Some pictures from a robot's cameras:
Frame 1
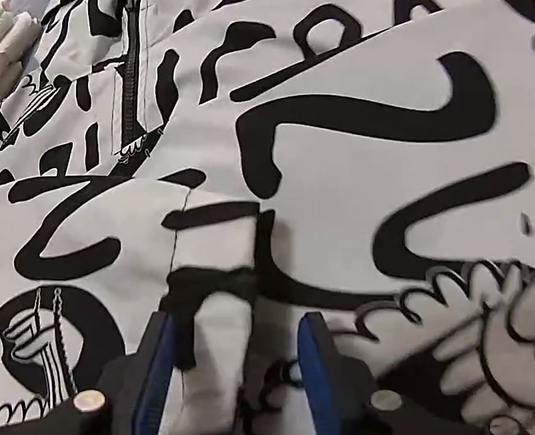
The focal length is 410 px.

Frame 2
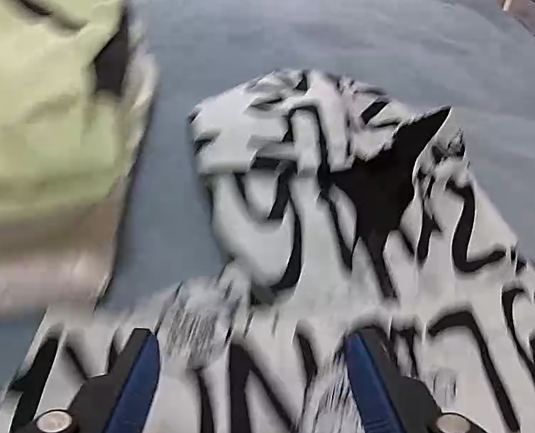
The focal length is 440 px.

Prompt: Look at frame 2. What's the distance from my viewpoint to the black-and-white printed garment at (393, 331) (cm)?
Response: 30.6 cm

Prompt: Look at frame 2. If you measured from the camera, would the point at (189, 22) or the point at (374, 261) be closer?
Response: the point at (374, 261)

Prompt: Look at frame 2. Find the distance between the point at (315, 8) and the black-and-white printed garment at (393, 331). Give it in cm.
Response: 51.3 cm

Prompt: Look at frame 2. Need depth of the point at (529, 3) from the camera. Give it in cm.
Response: 99.1 cm

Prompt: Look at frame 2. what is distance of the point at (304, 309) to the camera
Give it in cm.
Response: 30.3 cm

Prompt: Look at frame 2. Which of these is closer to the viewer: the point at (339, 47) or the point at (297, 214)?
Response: the point at (297, 214)

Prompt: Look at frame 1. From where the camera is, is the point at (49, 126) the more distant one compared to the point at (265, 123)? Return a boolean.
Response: true

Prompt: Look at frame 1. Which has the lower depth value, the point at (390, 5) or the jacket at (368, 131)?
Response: the jacket at (368, 131)

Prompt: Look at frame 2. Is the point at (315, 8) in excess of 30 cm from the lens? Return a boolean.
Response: true

